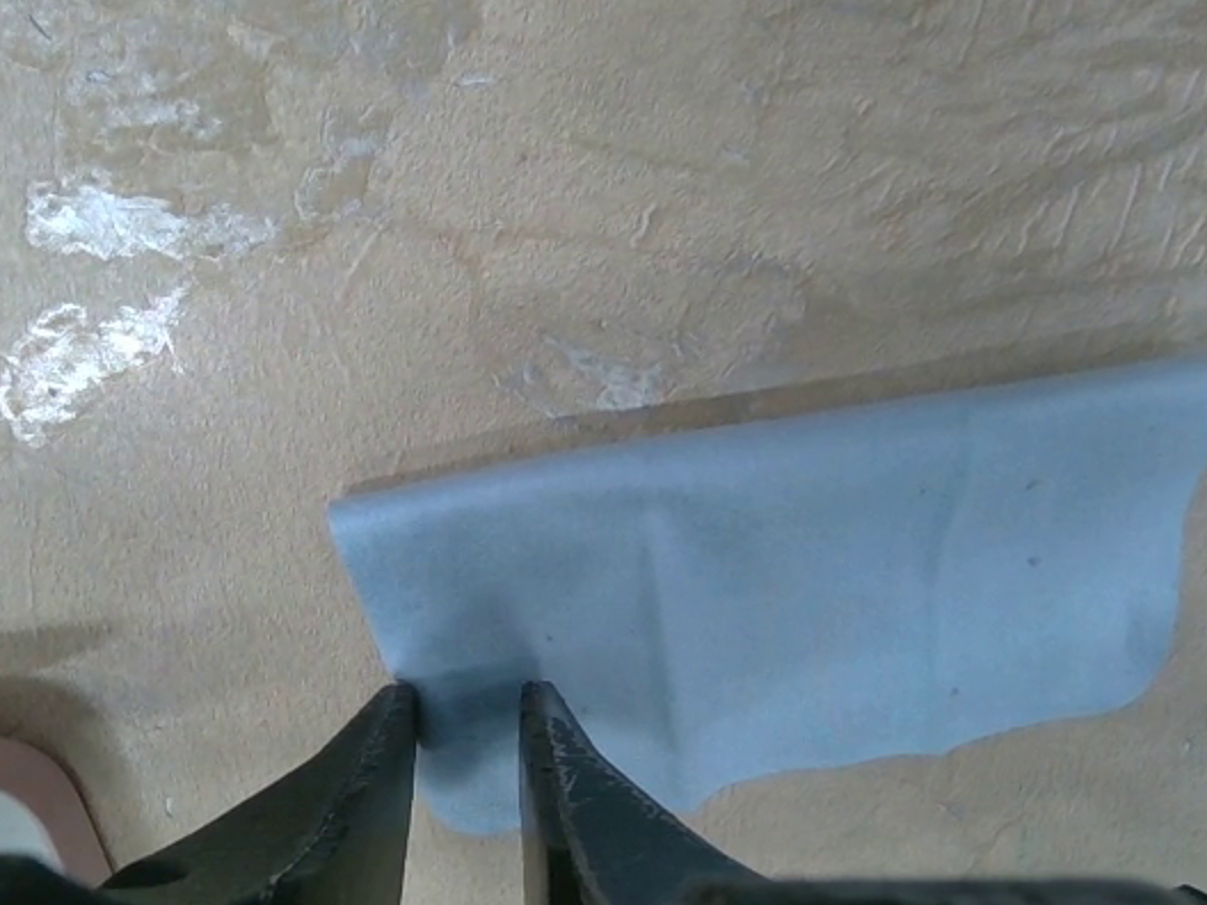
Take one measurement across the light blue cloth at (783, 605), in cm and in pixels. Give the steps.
True span ≈ 13.5 cm
Edges: (390, 668), (1180, 542)
Apparent span = √((1180 - 390)² + (668 - 542)²) = 800 px
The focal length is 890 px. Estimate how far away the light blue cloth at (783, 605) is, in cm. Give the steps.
Depth = focal length · true span / apparent span = 890 · 13.5 / 800 = 15.0 cm
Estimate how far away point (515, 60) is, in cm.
12.0
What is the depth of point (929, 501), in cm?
13.9
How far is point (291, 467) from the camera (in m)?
0.137
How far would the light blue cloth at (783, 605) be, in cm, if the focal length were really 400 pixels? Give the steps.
Depth = focal length · true span / apparent span = 400 · 13.5 / 800 = 6.8 cm
